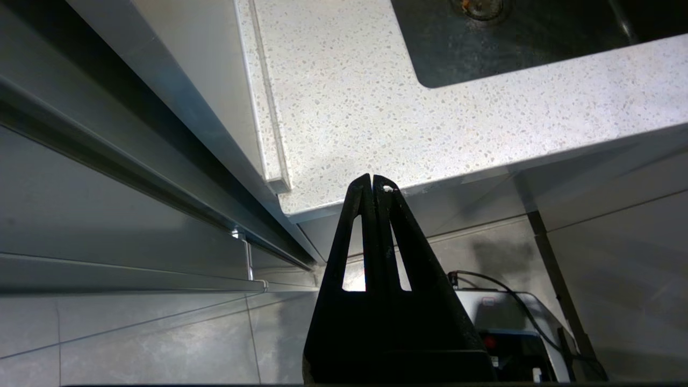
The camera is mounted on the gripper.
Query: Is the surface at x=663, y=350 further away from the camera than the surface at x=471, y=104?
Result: Yep
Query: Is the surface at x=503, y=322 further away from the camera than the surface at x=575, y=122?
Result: Yep
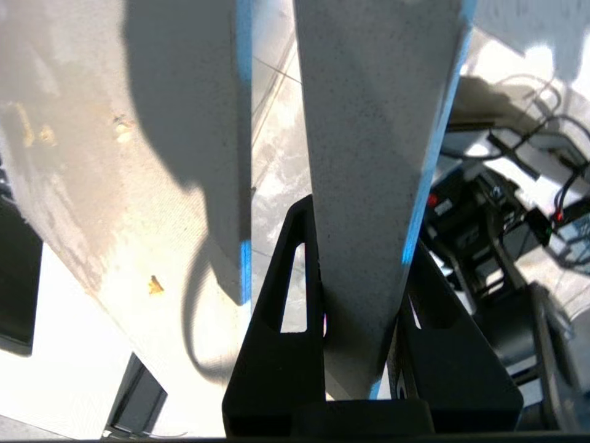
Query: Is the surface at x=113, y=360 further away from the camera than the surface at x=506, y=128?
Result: Nope
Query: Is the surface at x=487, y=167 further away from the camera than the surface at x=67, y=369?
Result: Yep
